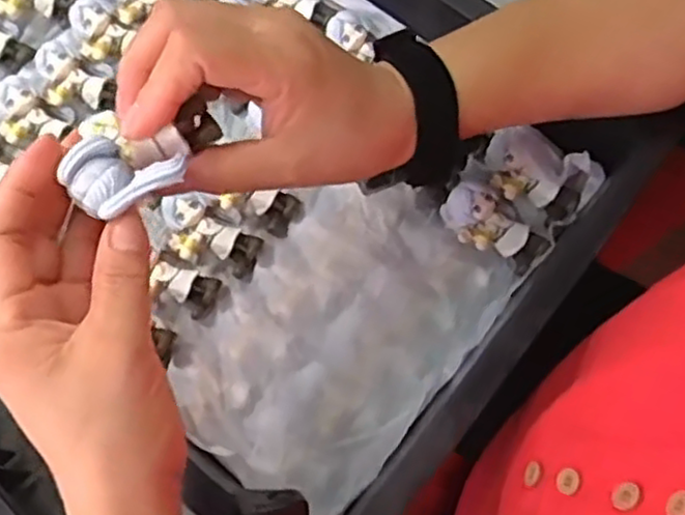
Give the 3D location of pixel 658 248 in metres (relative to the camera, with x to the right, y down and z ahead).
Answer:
(0.372, -0.011, 0.854)

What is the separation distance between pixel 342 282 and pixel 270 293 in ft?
0.140

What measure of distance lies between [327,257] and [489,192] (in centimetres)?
10.1

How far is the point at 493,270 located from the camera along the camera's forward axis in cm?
42.9

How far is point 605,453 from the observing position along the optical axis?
29.5 cm

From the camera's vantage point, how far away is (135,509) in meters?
0.246

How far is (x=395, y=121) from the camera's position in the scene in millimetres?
313

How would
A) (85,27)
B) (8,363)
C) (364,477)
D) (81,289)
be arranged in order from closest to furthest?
(8,363), (81,289), (364,477), (85,27)

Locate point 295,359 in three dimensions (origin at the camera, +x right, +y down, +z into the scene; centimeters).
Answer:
(-2.6, 5.7, 40.9)

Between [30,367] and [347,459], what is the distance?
20.2 centimetres

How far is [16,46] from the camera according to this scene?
466mm

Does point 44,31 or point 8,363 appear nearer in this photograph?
point 8,363

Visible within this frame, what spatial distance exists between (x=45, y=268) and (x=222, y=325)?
0.512 ft

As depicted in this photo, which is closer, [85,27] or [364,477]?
[364,477]

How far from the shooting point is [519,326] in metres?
0.354

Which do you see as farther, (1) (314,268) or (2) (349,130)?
(1) (314,268)

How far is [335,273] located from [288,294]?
0.099 feet

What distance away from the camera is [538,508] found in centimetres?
31.8

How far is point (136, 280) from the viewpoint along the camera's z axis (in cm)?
26.1

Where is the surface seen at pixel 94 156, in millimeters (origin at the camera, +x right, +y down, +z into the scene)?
(-92, -37, 270)

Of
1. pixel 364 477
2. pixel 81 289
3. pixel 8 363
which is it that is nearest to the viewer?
pixel 8 363

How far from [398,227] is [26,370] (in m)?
0.245

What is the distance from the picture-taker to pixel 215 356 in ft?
1.360
